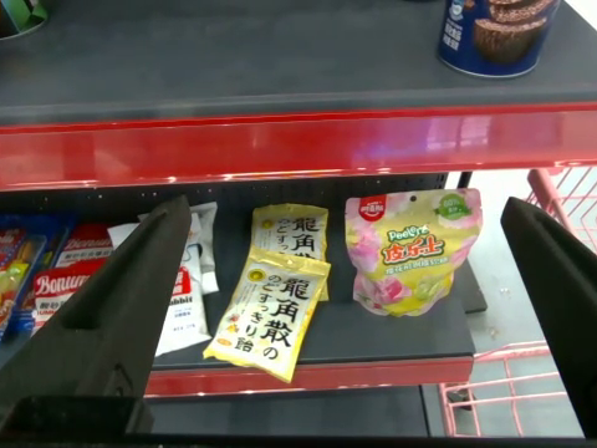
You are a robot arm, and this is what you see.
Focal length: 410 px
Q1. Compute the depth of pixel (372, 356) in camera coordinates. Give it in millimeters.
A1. 569

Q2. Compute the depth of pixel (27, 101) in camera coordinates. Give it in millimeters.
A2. 254

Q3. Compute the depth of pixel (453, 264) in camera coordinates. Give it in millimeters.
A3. 548

